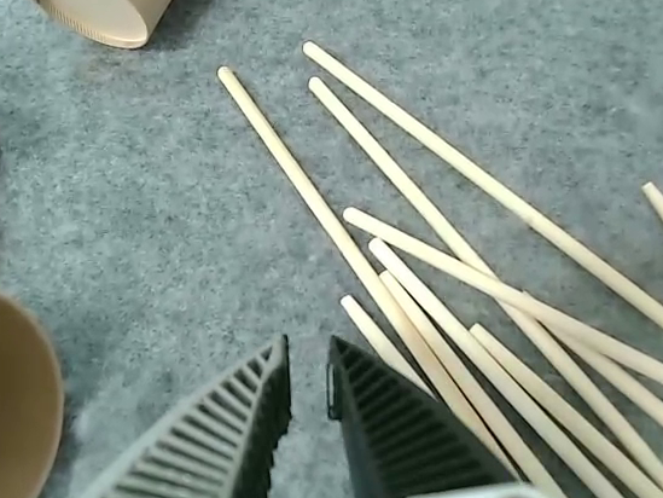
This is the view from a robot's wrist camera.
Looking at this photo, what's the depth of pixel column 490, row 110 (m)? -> That's 0.209m.
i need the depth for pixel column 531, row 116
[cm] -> Approximately 20.7cm.
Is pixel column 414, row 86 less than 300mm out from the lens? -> Yep.
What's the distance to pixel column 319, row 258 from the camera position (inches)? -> Its depth is about 7.5in.
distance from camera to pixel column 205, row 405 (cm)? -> Around 9.9cm.
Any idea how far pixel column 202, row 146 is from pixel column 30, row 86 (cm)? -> Somewhere around 8.0cm.
